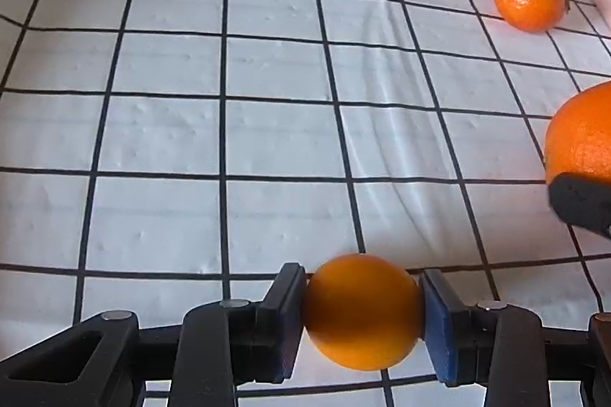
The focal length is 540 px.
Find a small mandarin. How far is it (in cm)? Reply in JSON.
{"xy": [364, 311], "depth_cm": 13.3}
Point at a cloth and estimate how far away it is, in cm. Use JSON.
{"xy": [140, 109], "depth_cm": 20.2}
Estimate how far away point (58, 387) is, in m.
0.064
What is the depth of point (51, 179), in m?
0.172
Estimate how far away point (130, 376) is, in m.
0.080
